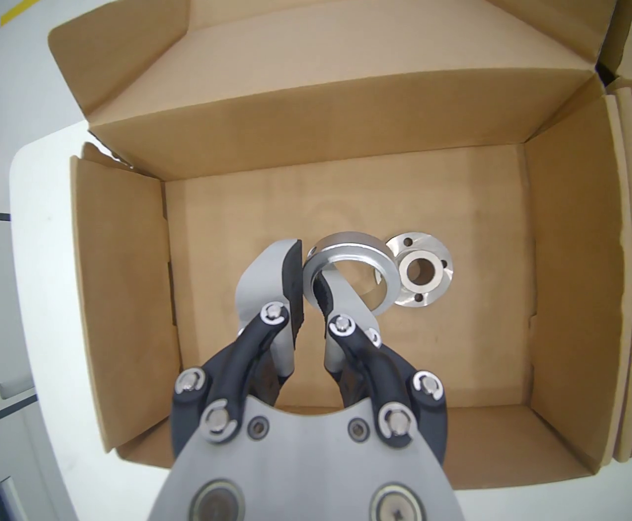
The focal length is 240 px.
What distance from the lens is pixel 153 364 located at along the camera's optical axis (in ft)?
0.601

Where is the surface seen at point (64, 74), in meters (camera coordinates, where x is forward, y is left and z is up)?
(0.130, 0.154, 0.119)

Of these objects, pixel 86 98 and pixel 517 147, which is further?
pixel 517 147

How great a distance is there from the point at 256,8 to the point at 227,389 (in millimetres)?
365

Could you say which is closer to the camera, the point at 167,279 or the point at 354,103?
the point at 354,103

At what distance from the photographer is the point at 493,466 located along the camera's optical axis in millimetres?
130

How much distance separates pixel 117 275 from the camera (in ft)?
0.545

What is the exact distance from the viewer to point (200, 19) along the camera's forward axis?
0.822 feet

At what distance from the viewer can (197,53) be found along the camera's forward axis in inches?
7.51

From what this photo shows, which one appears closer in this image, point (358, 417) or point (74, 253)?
point (358, 417)

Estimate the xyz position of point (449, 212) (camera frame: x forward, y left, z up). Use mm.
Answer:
(173, -106, 38)

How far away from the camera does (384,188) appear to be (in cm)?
18.0

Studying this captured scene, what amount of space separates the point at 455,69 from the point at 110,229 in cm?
23.6

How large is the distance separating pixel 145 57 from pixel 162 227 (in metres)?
0.153

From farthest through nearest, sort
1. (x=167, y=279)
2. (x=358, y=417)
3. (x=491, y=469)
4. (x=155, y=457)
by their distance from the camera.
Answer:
1. (x=167, y=279)
2. (x=155, y=457)
3. (x=491, y=469)
4. (x=358, y=417)

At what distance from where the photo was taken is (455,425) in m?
0.163

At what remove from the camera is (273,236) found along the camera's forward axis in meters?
0.194

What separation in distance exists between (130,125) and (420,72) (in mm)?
178

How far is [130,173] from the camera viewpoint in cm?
17.6

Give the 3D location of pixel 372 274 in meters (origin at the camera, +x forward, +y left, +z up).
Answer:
(0.182, -0.050, -0.008)

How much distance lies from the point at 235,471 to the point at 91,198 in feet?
0.623

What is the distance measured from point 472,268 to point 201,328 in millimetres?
224

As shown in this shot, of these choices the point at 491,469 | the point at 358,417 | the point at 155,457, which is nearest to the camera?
the point at 358,417
